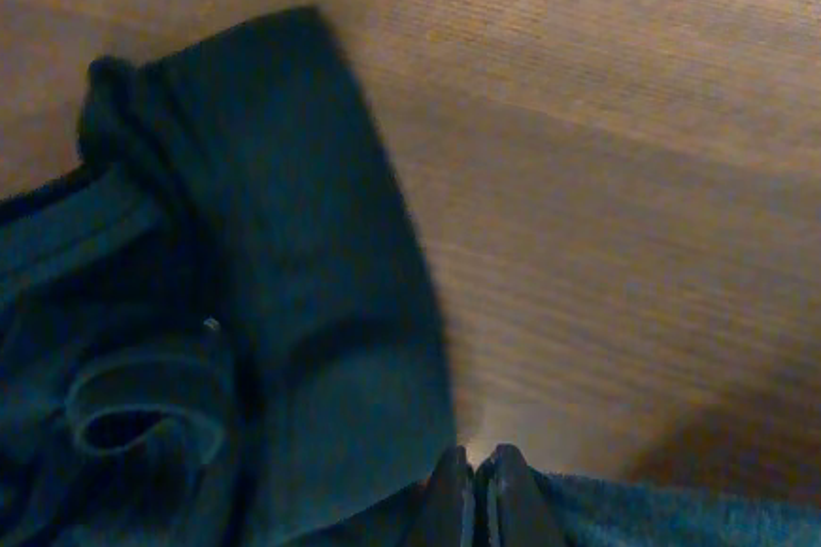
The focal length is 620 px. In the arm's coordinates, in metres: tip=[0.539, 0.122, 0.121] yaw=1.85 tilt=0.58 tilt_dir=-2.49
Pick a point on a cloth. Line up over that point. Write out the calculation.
Cloth: at (170, 419)
Going straight down, the gripper lands at: (565, 384)
Gap right in the picture ≈ -0.115 m
Gap up in the picture ≈ -0.010 m
Picture right, in the arm's axes = (cos(yaw), sin(yaw)) = (cos(1.85), sin(1.85)) = (-0.276, 0.961)
Picture up, in the arm's axes = (-sin(yaw), cos(yaw)) = (-0.961, -0.276)
Move = gap right × picture right + gap up × picture up = -0.115 × (-0.276, 0.961) + (-0.010) × (-0.961, -0.276) = (0.041, -0.108) m
New position = tip + move = (0.539, 0.122) + (0.041, -0.108) = (0.580, 0.014) m
Length of the move = √(0.041² + (-0.108)²) = 0.116 m
Lined up before the move (within 0.02 m)? 0.116 ≥ 0.02, so no
